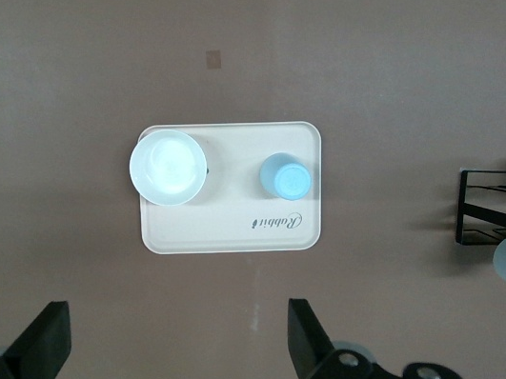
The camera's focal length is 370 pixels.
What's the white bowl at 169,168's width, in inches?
around 4.7 in
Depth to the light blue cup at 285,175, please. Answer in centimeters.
around 53.6 cm
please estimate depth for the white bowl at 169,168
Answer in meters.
around 0.608 m
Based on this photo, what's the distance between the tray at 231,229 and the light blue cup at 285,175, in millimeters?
around 156 mm
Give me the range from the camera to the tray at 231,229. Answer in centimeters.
around 63.8 cm
